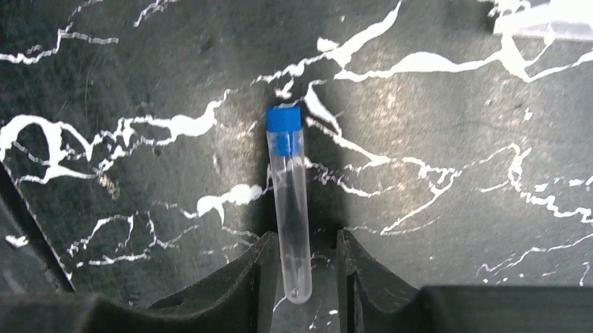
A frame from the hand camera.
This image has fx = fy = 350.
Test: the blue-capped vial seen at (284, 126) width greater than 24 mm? nope
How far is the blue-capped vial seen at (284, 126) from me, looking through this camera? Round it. Estimated at 13 cm.
